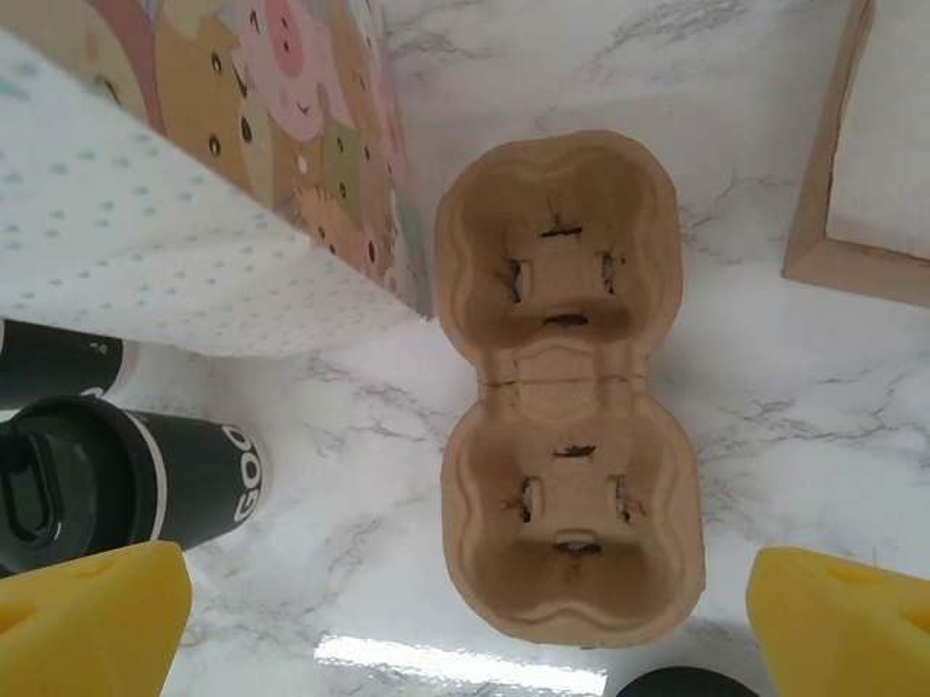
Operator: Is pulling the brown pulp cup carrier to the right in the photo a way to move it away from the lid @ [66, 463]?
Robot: yes
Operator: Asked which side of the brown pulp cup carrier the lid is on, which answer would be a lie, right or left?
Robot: right
